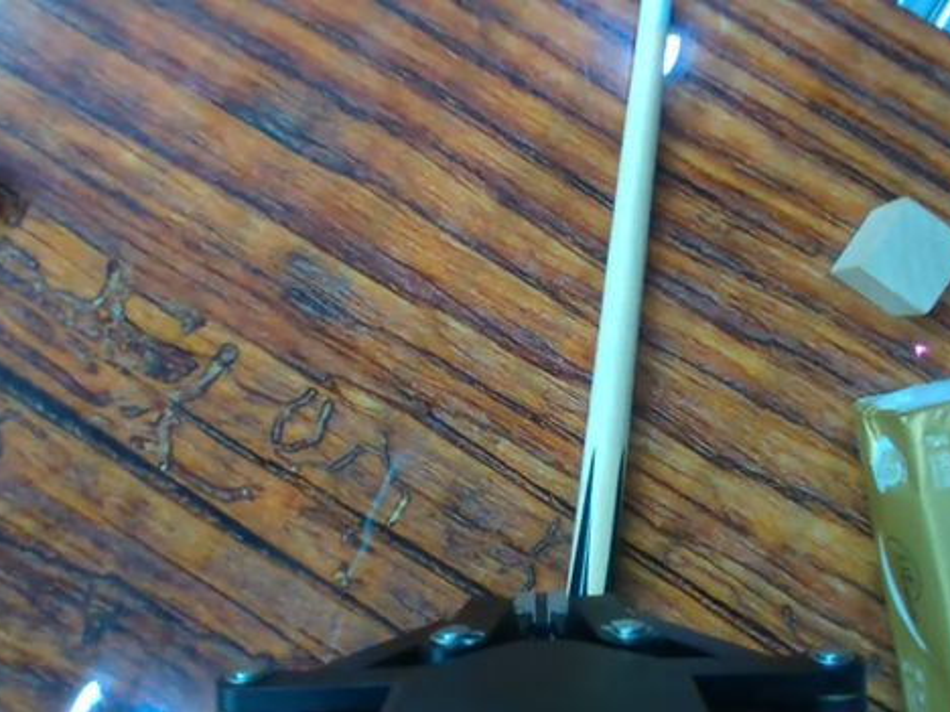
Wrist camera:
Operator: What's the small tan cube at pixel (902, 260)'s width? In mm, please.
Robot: Close to 37 millimetres.
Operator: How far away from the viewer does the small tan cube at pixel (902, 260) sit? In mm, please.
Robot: Maybe 323 millimetres.
